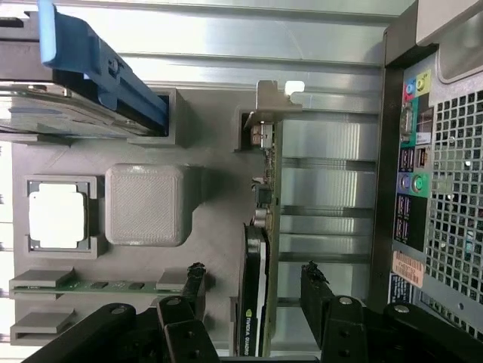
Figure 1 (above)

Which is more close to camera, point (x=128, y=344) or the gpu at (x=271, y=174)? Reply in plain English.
In this photo, of point (x=128, y=344) and the gpu at (x=271, y=174), the one closer to the camera is point (x=128, y=344).
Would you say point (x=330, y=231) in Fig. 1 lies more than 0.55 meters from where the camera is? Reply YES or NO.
NO.
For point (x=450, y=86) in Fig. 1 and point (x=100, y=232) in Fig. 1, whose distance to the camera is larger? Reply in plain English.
In terms of distance to the camera, between point (x=450, y=86) in Fig. 1 and point (x=100, y=232) in Fig. 1 the larger belongs to point (x=100, y=232) in Fig. 1.
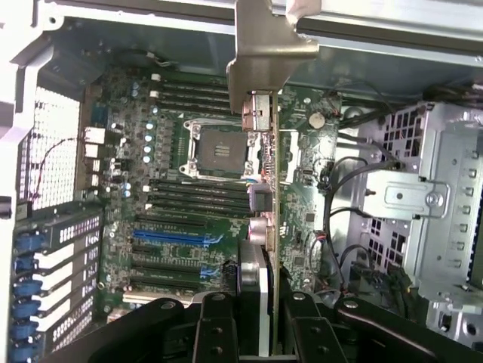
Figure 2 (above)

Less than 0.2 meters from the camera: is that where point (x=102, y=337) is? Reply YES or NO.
YES.
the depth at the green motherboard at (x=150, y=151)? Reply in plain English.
The green motherboard at (x=150, y=151) is at a depth of 0.366 meters.
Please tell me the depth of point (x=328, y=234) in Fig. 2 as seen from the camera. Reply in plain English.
The depth of point (x=328, y=234) in Fig. 2 is 0.376 meters.
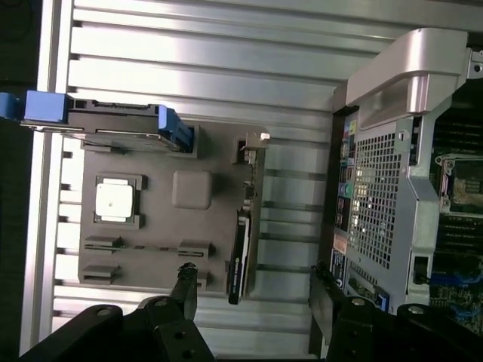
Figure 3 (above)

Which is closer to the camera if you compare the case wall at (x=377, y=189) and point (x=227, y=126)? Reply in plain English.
Looking at the case wall at (x=377, y=189) and point (x=227, y=126), what sits nearer the lens is the case wall at (x=377, y=189).
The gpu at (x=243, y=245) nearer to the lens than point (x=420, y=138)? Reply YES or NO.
NO.
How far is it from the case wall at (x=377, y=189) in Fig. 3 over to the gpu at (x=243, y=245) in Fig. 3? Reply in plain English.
Going straight from the case wall at (x=377, y=189) in Fig. 3 to the gpu at (x=243, y=245) in Fig. 3 covers 0.134 meters.
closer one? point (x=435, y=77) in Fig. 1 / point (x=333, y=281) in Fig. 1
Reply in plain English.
Of point (x=435, y=77) in Fig. 1 and point (x=333, y=281) in Fig. 1, the shallower in depth is point (x=435, y=77) in Fig. 1.
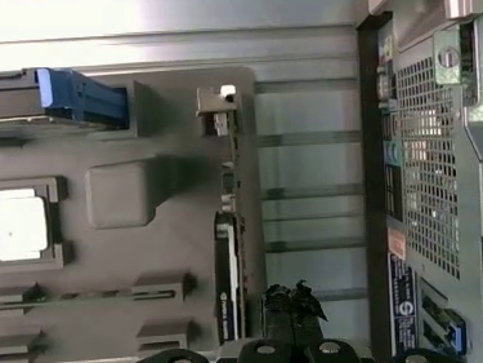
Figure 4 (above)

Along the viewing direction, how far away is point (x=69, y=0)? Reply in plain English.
By my estimate, point (x=69, y=0) is 0.373 meters from the camera.
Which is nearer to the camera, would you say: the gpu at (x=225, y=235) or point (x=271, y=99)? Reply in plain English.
In the comparison between the gpu at (x=225, y=235) and point (x=271, y=99), the closer to the camera is the gpu at (x=225, y=235).
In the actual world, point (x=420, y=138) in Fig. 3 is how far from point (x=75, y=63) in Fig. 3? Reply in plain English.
The real-world distance between point (x=420, y=138) in Fig. 3 and point (x=75, y=63) in Fig. 3 is approximately 0.384 meters.
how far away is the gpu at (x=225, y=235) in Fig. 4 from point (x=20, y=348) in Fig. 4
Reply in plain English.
Measured in 3D, the distance from point (x=20, y=348) in Fig. 4 to the gpu at (x=225, y=235) in Fig. 4 is 0.175 meters.
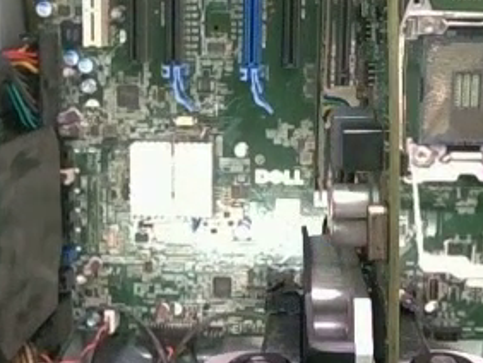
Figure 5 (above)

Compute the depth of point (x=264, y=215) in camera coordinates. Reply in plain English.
From where the picture was taken, point (x=264, y=215) is about 0.375 meters away.
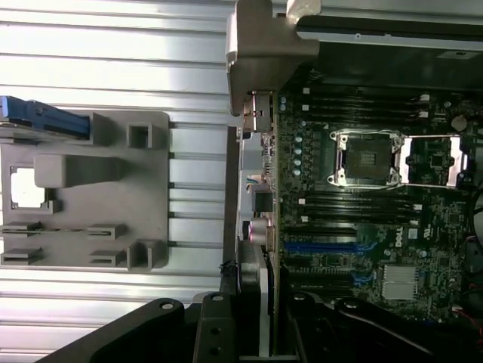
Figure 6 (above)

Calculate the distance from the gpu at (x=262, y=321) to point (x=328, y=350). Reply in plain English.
Taking depth into account, the gpu at (x=262, y=321) and point (x=328, y=350) are 0.044 meters apart.
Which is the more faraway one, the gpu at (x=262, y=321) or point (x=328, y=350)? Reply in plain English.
Depth comparison of the gpu at (x=262, y=321) and point (x=328, y=350): the farther is the gpu at (x=262, y=321).
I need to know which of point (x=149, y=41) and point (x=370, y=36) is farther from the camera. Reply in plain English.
Comparing point (x=370, y=36) and point (x=149, y=41), the more distant object is point (x=149, y=41).
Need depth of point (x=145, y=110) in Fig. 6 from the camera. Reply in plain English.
Point (x=145, y=110) in Fig. 6 sits 0.387 meters from the camera.
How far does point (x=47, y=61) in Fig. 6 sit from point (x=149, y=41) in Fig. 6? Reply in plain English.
Point (x=149, y=41) in Fig. 6 and point (x=47, y=61) in Fig. 6 are 0.137 meters apart.
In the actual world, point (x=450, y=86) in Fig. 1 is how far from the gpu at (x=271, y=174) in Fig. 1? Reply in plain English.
The 3D distance between point (x=450, y=86) in Fig. 1 and the gpu at (x=271, y=174) in Fig. 1 comes to 0.122 meters.
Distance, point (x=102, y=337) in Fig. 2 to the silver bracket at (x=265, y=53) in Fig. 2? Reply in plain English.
The Euclidean distance from point (x=102, y=337) in Fig. 2 to the silver bracket at (x=265, y=53) in Fig. 2 measures 0.096 meters.
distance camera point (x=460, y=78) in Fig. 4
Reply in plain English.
Looking through the camera, point (x=460, y=78) in Fig. 4 is about 0.221 meters away.
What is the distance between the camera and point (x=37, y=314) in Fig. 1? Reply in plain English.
Seen from the camera, point (x=37, y=314) in Fig. 1 lies at a depth of 0.238 meters.
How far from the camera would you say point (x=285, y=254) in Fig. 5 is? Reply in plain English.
The camera is separated from point (x=285, y=254) in Fig. 5 by 0.379 meters.
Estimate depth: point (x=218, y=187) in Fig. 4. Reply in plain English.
Relative to the camera, point (x=218, y=187) in Fig. 4 sits at a depth of 0.375 meters.
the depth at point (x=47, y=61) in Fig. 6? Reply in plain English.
Looking through the camera, point (x=47, y=61) in Fig. 6 is about 0.383 meters away.
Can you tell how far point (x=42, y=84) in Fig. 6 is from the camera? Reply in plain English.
Measured from the camera, point (x=42, y=84) in Fig. 6 is 0.385 meters away.
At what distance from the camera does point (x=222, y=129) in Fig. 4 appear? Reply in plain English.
The photo places point (x=222, y=129) in Fig. 4 at a depth of 0.296 meters.
